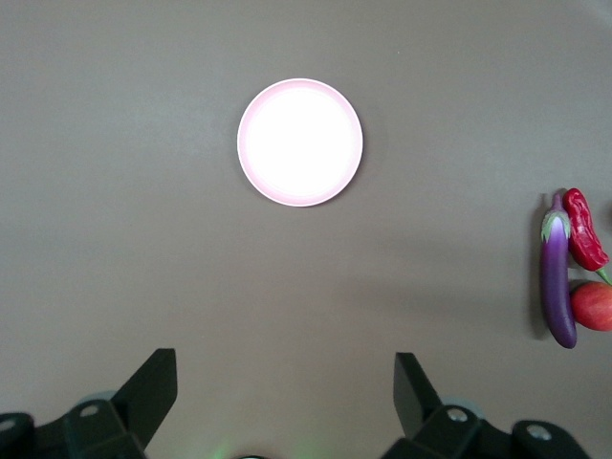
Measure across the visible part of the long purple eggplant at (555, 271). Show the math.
True size ≈ 22.6 cm
Endpoints: (552, 208), (560, 344)
Apparent size = √((560 − 552)² + (344 − 208)²) = 136 px
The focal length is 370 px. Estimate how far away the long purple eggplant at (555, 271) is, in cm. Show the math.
Depth = focal length × true size / apparent size = 370 × 22.6 / 136 = 61.5 cm
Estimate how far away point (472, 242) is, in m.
0.622
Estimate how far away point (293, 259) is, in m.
0.636
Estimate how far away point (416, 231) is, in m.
0.622
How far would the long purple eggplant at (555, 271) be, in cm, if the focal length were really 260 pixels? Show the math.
Depth = focal length × true size / apparent size = 260 × 22.6 / 136 = 43.2 cm
